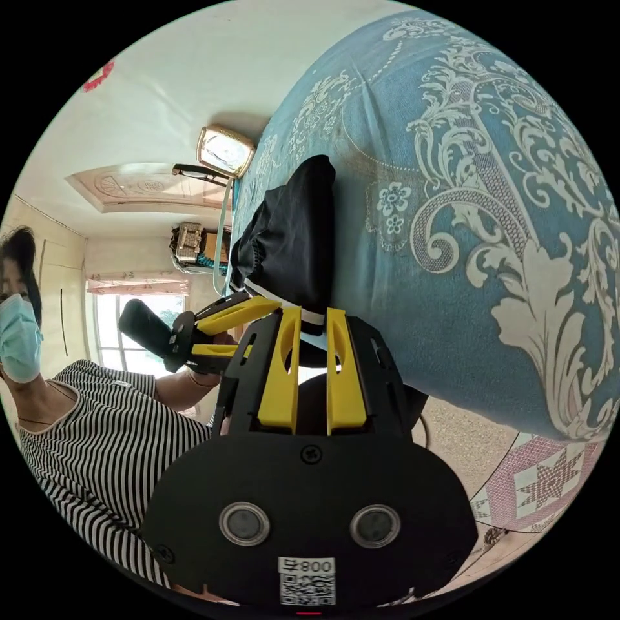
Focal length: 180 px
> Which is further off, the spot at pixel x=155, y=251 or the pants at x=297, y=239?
the spot at pixel x=155, y=251
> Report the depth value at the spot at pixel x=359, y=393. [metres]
0.068 metres
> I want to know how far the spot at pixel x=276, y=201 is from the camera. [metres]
0.386 metres
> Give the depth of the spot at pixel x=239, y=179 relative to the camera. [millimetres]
1088 millimetres
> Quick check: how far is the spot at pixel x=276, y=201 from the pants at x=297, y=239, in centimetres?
20.2 centimetres
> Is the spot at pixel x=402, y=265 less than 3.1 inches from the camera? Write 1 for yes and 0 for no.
0
